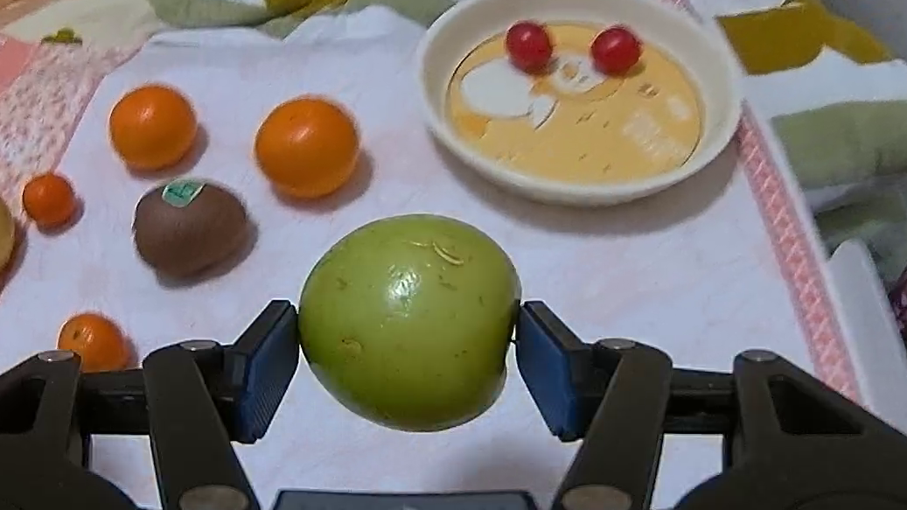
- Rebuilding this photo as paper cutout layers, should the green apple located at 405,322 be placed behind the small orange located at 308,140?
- No
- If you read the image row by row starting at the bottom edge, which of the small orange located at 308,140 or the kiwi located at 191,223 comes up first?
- The kiwi
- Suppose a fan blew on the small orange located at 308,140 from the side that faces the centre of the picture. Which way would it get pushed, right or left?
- Left
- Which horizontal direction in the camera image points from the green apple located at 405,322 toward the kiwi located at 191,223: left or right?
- Left
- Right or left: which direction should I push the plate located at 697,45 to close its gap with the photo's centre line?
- Left
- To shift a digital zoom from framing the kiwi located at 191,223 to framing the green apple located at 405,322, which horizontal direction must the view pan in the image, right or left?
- Right
